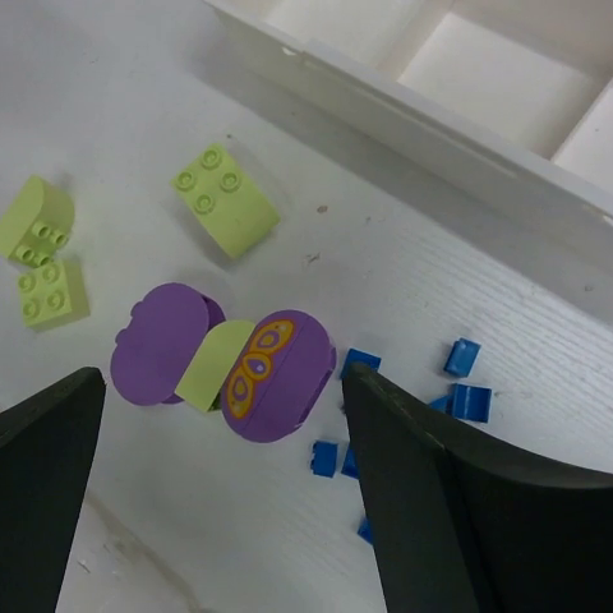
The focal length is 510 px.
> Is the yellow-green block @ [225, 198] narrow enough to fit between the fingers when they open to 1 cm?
no
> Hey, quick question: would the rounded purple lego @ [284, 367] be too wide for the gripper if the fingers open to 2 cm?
yes
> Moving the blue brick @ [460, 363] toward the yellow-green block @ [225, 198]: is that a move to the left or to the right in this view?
left
